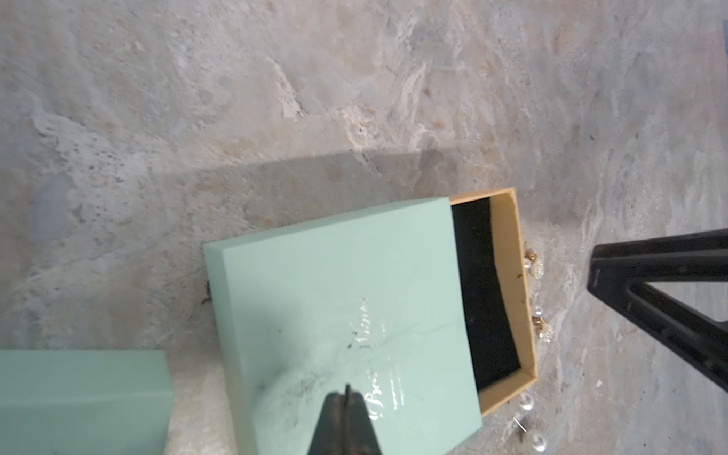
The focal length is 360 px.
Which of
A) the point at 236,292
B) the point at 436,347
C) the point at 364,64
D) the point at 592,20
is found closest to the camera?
the point at 236,292

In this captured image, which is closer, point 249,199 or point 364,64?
point 249,199

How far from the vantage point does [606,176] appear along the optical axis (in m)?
0.296

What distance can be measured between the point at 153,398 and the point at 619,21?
40.9 centimetres

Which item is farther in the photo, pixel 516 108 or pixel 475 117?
pixel 516 108

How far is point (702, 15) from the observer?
1.392 feet

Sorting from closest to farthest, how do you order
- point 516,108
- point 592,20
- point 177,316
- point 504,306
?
point 177,316 → point 504,306 → point 516,108 → point 592,20

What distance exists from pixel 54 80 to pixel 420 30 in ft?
0.530

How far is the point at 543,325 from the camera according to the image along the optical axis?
24.6 centimetres

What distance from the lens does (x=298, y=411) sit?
114 mm

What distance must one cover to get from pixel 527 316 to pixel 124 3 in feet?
0.691

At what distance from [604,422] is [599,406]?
15 mm

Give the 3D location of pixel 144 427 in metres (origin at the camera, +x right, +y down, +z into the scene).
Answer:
(-0.055, 0.047, 0.090)

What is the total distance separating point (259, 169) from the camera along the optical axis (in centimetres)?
14.1

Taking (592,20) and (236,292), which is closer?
(236,292)

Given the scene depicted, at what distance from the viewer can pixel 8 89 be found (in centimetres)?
9.9

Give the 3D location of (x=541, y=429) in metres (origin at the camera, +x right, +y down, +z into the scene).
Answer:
(0.113, 0.121, 0.246)

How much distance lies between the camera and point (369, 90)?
16.9 cm

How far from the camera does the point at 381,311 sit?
0.132m

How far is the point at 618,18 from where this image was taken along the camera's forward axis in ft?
1.020

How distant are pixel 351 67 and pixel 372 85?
0.043ft

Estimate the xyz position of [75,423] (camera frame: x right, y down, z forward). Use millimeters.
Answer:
(-67, 42, 83)

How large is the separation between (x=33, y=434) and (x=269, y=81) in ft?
0.403
